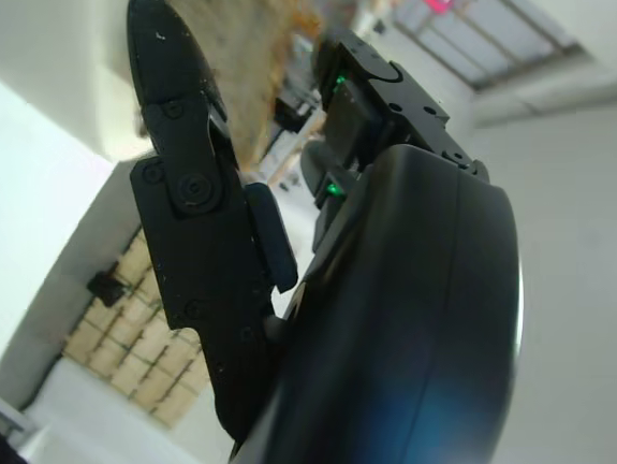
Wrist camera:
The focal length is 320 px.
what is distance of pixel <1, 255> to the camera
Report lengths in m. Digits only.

0.383

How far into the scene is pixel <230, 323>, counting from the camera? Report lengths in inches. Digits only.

2.9

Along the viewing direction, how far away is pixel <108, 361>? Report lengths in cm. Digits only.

304.4

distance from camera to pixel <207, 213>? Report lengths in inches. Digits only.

2.9

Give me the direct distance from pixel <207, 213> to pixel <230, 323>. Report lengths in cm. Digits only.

2.6

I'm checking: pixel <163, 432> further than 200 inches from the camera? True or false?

False.

